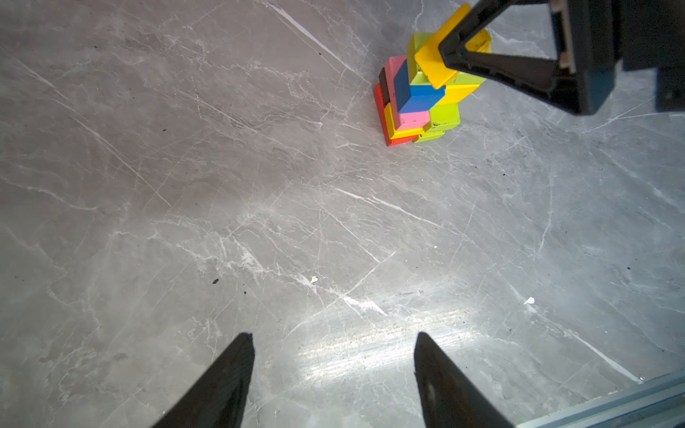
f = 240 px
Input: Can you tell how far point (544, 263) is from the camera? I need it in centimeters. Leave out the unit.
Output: 27.9
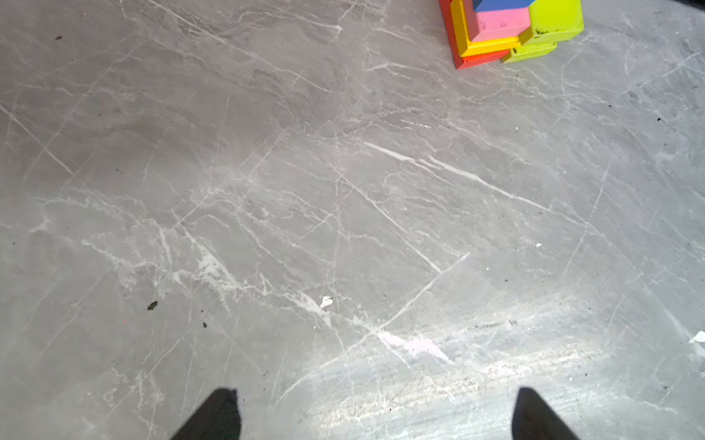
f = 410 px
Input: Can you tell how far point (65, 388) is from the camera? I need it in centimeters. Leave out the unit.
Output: 24.4
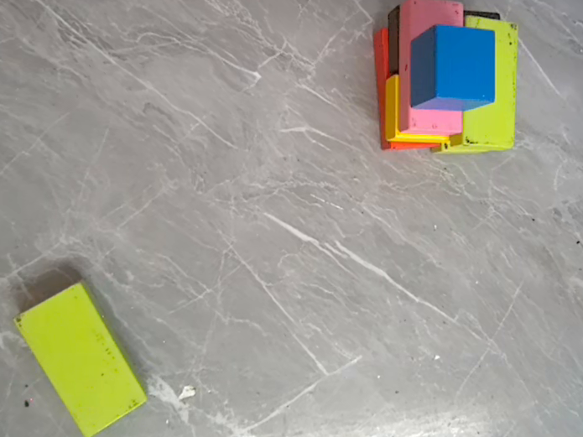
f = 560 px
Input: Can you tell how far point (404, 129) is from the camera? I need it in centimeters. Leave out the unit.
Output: 26.9
